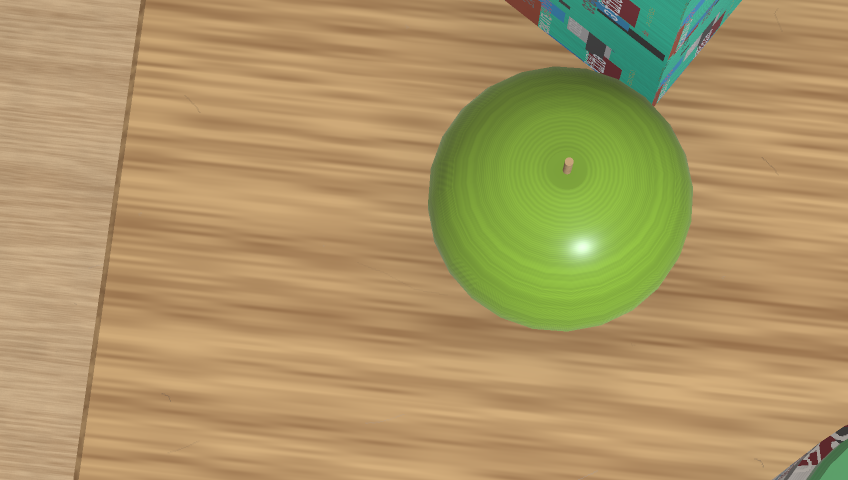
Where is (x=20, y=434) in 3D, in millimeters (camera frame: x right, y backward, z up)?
(-258, -1550, -124)

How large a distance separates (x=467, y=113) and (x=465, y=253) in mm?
43

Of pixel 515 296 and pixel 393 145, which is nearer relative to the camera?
pixel 515 296

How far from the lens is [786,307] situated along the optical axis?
76.6 cm

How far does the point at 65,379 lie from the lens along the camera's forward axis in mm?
1558

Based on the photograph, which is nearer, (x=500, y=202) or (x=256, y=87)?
(x=500, y=202)

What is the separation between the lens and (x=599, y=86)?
2.349ft

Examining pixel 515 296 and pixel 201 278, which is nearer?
pixel 515 296

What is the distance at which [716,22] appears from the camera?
764 mm

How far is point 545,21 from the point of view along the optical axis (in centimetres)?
77.3

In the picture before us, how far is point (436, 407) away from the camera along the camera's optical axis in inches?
29.87

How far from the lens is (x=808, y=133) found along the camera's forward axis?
2.551 ft

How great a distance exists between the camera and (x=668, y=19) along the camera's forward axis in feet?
2.25

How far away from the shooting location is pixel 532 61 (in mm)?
782

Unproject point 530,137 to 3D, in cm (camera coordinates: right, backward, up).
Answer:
(3.1, -70.3, 3.0)

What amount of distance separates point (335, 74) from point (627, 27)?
0.357 ft

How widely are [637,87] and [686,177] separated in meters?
0.05

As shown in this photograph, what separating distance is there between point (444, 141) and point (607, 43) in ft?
0.20

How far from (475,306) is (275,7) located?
11.8 centimetres

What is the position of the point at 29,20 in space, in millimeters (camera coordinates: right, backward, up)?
(-262, -1607, 146)

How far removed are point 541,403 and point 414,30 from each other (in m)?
0.13
